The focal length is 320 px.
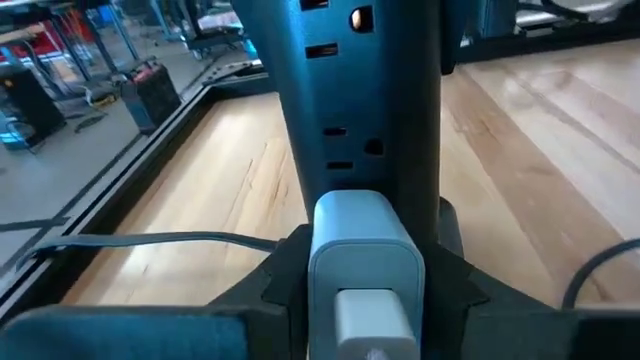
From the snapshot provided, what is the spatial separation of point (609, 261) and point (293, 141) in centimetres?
16.2

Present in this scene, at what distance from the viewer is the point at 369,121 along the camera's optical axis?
93 millimetres

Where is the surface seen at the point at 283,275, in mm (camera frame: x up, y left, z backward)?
(-20, 8, -70)

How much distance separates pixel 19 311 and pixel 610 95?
45.5 centimetres

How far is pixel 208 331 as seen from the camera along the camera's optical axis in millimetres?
36

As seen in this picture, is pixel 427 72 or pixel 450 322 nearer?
pixel 450 322

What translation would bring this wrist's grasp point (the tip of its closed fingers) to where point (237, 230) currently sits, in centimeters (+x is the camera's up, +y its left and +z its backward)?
(-1.2, 6.6, -10.3)

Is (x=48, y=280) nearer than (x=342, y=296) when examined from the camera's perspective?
No

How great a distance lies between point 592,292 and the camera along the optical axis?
0.142 meters

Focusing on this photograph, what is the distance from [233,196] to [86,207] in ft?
0.382

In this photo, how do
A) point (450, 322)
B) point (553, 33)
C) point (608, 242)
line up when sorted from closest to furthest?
1. point (450, 322)
2. point (608, 242)
3. point (553, 33)

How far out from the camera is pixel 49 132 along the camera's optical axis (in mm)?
2701

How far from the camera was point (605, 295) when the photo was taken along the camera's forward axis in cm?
14.0

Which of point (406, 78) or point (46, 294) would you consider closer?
point (406, 78)

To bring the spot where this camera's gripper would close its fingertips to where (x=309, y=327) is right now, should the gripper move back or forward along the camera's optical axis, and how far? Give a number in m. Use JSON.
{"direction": "back", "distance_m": 0.036}

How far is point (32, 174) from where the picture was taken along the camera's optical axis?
85.18 inches

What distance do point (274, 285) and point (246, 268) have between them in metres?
0.129

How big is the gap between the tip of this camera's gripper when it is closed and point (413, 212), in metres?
0.023

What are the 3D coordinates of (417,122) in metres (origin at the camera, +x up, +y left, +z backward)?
(0.018, -0.028, -0.094)

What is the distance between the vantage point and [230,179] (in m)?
0.264

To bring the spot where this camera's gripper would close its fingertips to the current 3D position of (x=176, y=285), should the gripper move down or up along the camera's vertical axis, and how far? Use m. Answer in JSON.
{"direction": "down", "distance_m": 0.040}

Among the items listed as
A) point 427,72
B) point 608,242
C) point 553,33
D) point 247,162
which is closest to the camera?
point 427,72

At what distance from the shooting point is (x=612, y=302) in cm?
13.7

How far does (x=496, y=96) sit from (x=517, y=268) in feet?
0.673

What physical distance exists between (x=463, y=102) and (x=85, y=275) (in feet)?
1.087

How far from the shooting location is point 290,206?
224 mm

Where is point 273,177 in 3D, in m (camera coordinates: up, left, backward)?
(0.004, 0.038, -0.257)
